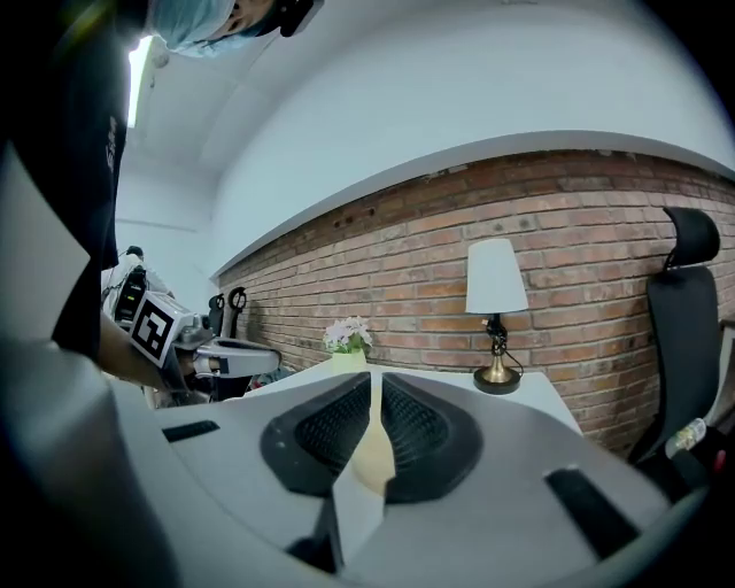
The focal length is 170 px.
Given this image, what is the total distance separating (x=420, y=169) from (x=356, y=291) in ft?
1.751

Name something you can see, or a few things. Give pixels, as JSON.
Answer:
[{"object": "black office chair", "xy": [683, 333]}]

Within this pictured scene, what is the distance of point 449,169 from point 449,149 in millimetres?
136

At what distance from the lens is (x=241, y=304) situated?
1.195 m

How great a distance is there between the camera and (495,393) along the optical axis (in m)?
0.343

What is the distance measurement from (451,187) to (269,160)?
1156mm

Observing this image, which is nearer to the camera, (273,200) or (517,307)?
(517,307)

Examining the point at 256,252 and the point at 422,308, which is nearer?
the point at 422,308

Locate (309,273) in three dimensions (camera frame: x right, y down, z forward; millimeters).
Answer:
(-334, -85, 913)

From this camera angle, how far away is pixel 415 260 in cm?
61.2

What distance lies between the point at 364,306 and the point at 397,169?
0.532 metres

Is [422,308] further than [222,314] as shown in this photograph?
No

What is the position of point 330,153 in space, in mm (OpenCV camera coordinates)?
(-179, -599, 638)

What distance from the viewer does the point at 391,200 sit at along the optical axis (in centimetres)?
66.1

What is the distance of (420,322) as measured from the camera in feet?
1.965

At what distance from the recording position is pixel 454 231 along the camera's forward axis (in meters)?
0.539

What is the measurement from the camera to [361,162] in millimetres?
561

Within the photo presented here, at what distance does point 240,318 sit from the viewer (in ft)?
4.961
